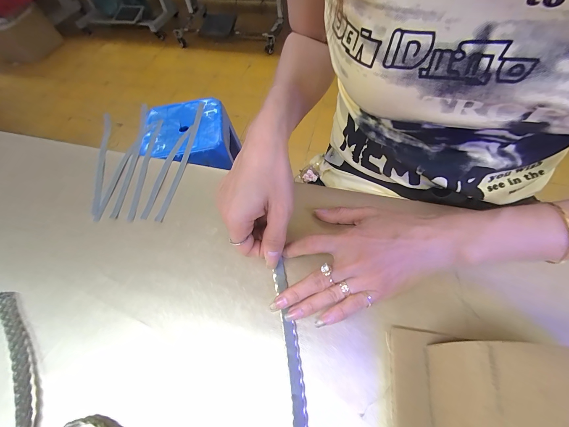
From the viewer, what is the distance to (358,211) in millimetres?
257

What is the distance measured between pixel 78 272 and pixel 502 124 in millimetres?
402

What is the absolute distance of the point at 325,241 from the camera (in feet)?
0.731

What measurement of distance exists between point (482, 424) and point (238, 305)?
0.616ft

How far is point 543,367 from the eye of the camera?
0.127 m

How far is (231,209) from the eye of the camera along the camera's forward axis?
0.700ft

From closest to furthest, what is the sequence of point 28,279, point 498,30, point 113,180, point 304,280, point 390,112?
point 498,30 → point 390,112 → point 304,280 → point 28,279 → point 113,180

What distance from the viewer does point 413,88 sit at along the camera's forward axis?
169 mm

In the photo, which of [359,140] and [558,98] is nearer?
[558,98]

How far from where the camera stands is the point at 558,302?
0.730 ft

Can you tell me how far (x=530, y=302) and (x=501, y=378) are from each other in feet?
0.427

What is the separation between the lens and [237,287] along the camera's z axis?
24.6 centimetres

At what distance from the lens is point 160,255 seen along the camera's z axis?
10.67 inches

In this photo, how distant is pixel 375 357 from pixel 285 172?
0.176 metres

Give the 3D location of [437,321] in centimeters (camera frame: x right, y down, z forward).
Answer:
(13.6, 9.6, 21.9)

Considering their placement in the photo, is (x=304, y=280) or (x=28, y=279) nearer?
(x=304, y=280)

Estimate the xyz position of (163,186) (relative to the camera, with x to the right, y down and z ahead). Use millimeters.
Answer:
(-154, -35, 315)

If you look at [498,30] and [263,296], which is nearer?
[498,30]

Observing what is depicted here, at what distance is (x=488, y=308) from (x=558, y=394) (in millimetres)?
115

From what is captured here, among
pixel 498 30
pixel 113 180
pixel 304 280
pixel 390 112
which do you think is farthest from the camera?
pixel 113 180

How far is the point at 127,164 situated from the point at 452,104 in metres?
0.369

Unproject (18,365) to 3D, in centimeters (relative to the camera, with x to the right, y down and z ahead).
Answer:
(-22.9, 13.1, 21.2)

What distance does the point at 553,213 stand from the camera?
18.7 cm
